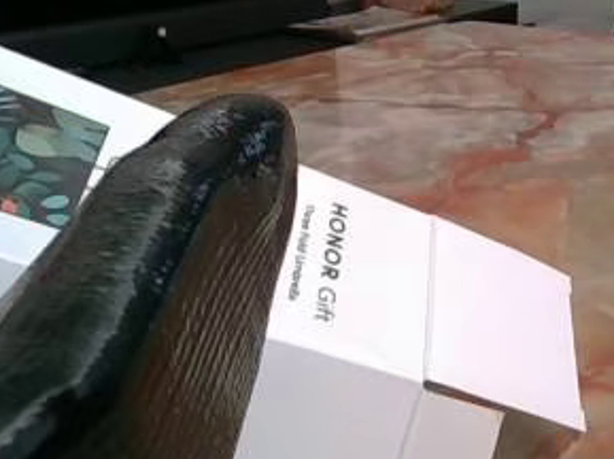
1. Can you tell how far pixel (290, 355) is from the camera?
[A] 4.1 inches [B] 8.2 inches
B
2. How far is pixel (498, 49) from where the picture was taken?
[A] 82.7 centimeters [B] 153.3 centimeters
A
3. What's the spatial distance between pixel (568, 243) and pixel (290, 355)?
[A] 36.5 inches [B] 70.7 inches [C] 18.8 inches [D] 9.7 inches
D
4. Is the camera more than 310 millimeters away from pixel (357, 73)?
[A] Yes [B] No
A
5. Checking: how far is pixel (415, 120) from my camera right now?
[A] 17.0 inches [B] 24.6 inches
B
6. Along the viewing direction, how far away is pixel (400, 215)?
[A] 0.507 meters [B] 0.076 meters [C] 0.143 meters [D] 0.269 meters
D
